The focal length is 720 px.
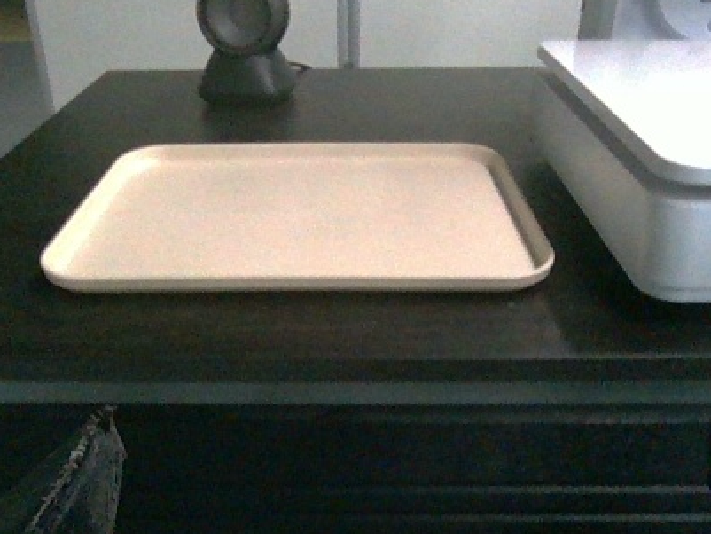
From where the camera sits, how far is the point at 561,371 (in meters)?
0.35

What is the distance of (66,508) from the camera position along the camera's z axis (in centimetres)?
8.2

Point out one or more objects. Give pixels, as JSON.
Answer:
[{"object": "scale", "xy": [703, 132]}]

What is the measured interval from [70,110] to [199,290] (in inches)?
15.90

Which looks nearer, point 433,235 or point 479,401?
point 479,401

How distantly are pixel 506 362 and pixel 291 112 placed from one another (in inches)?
16.95

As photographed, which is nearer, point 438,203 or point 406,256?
point 406,256

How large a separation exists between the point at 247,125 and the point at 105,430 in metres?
0.60

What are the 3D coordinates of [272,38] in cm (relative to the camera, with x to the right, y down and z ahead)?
(-8.3, -22.8, 71.4)

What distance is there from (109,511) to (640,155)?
33.4cm

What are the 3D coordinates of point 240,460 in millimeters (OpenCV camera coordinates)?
(-61, 102, 373)

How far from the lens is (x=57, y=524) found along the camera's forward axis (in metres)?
0.08

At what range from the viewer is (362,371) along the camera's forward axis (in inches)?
13.81

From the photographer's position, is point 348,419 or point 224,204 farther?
point 224,204

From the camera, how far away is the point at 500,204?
0.51 m

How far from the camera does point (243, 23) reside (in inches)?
27.87

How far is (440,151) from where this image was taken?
581 millimetres

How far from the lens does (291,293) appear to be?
1.325ft
